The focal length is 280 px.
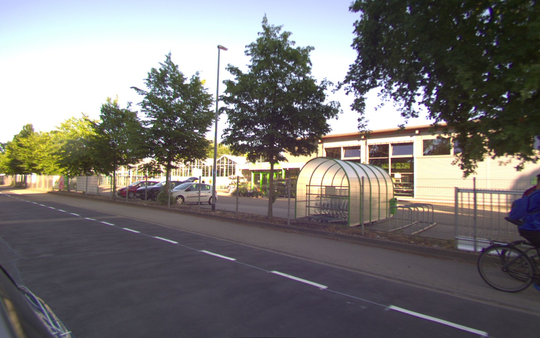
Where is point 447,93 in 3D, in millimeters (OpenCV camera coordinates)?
(5006, -2001, 7747)

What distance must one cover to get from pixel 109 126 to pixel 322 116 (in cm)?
1546

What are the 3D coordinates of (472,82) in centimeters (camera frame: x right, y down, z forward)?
(386, -155, 525)

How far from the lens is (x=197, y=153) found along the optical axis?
15687 millimetres

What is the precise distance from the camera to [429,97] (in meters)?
7.38

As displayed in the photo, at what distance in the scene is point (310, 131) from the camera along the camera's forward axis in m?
11.1

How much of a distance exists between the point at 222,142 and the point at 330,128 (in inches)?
167

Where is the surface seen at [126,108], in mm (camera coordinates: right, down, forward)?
(-10047, -4198, 20206)

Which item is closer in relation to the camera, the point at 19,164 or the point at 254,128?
the point at 254,128

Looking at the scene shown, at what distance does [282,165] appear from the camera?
101 ft

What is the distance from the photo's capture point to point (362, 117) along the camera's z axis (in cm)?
722

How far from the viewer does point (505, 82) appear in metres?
5.63

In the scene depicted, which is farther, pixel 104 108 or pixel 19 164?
pixel 19 164

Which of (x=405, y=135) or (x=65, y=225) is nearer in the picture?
(x=65, y=225)

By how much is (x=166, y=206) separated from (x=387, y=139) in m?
21.7

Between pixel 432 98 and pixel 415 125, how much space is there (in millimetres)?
20084

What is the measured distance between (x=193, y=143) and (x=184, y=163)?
1318mm

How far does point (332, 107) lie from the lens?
10442 mm

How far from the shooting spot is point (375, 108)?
311 inches

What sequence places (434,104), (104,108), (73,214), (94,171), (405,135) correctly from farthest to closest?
(405,135) → (94,171) → (104,108) → (73,214) → (434,104)

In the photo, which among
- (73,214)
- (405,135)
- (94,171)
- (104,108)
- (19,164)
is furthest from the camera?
(19,164)

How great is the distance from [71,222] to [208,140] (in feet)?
24.9

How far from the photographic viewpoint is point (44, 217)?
1072cm
